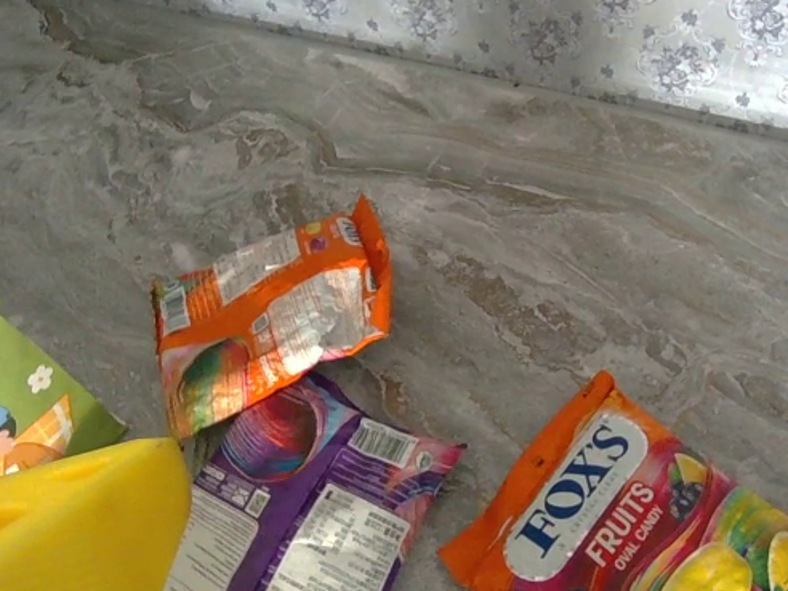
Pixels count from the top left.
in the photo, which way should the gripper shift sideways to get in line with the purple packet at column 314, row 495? left
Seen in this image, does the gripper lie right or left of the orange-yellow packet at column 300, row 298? right
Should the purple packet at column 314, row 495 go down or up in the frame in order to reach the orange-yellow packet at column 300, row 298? up
